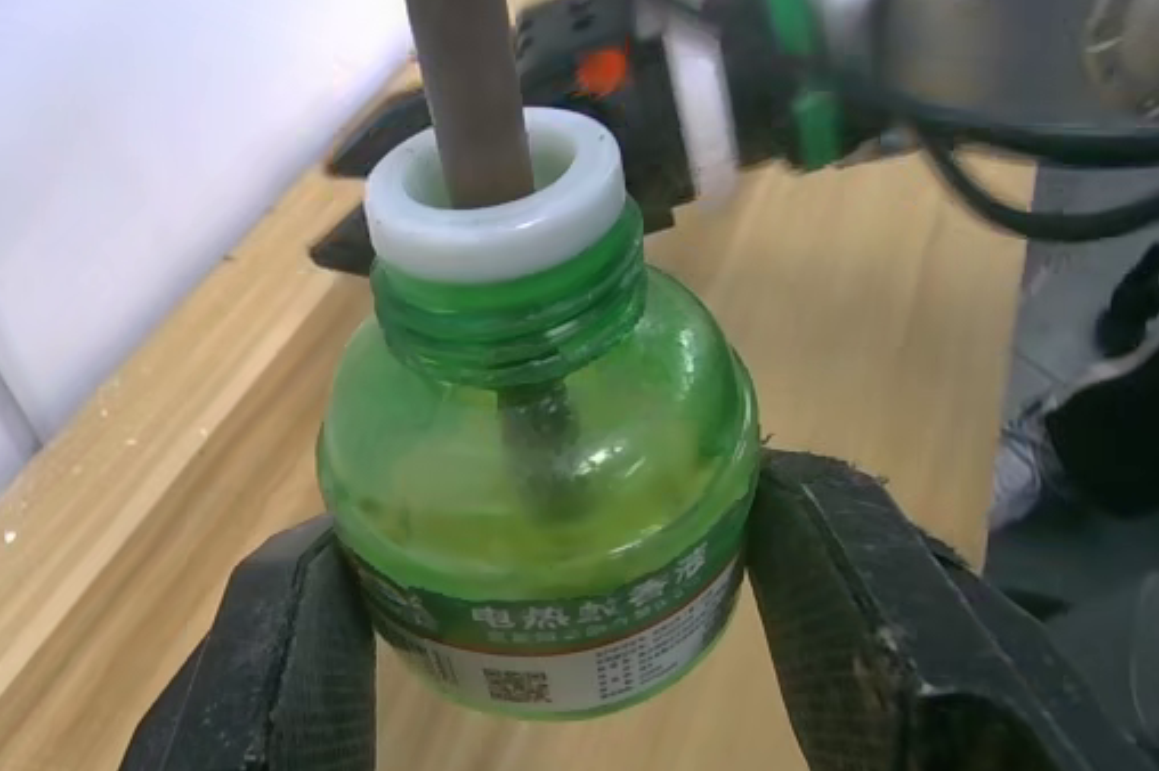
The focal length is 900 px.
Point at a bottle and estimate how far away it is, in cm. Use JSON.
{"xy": [537, 450], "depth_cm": 7.7}
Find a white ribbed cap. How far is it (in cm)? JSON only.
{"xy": [507, 240], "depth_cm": 6.8}
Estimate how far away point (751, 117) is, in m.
0.232
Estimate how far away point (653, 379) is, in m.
0.079
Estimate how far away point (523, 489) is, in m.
0.077
